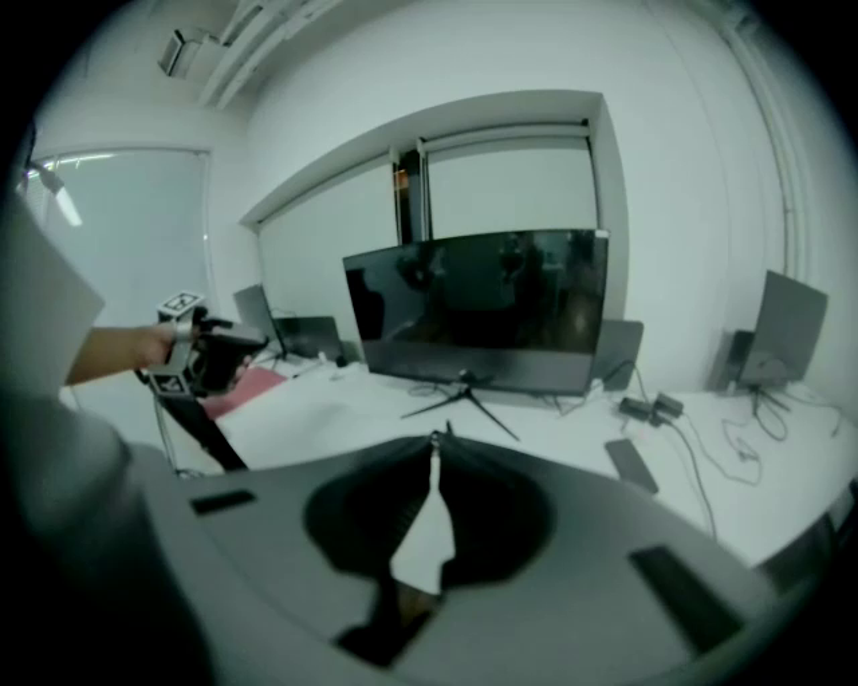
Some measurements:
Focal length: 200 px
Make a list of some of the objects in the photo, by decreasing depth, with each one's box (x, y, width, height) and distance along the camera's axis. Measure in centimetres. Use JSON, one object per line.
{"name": "black computer monitor", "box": [275, 316, 68, 46], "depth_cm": 97.8}
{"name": "black computer monitor", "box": [233, 284, 54, 74], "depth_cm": 82.4}
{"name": "black cable", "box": [408, 382, 42, 16], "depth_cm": 68.3}
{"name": "black computer monitor", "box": [343, 229, 264, 166], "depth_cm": 39.6}

